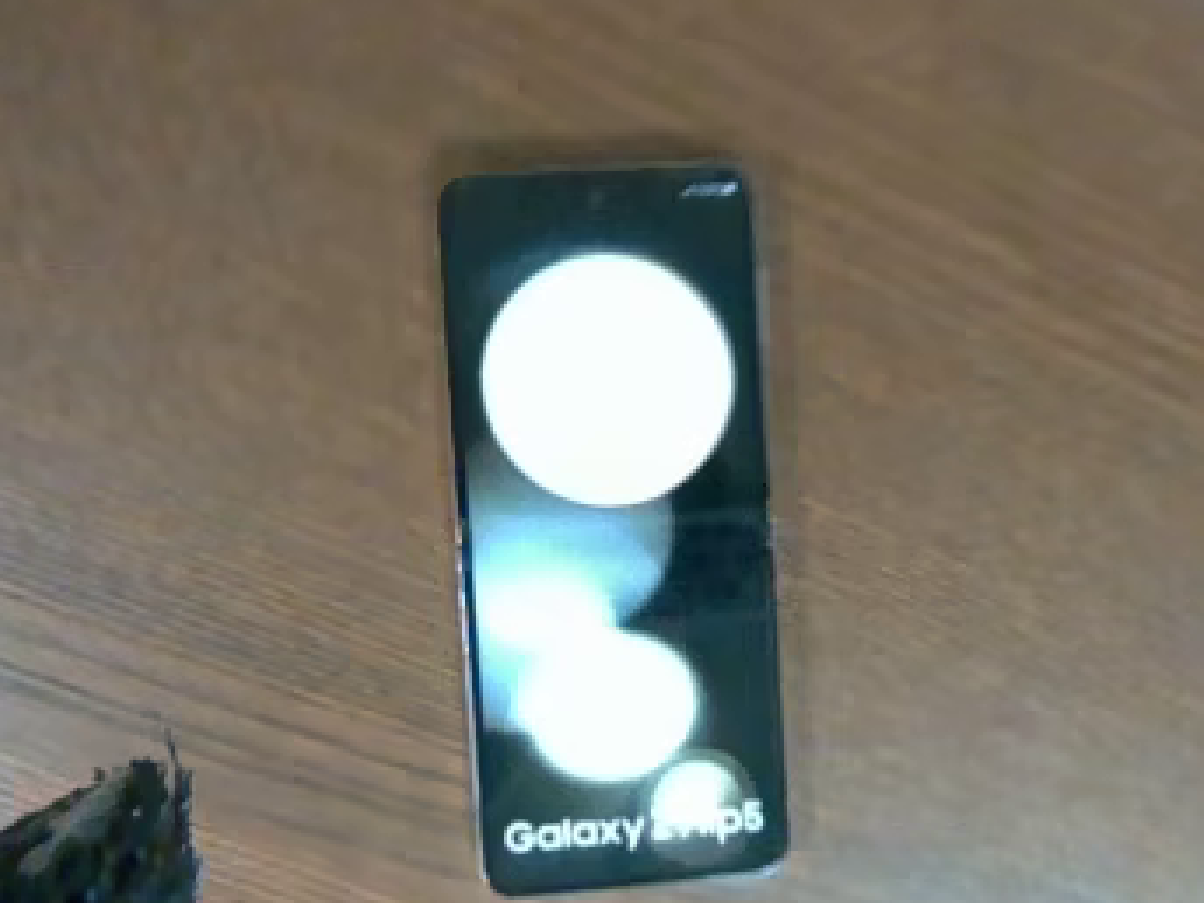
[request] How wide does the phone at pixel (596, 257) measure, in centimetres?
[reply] 7 cm
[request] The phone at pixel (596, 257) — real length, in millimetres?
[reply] 168 mm
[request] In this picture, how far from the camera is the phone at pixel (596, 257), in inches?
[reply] 10 in
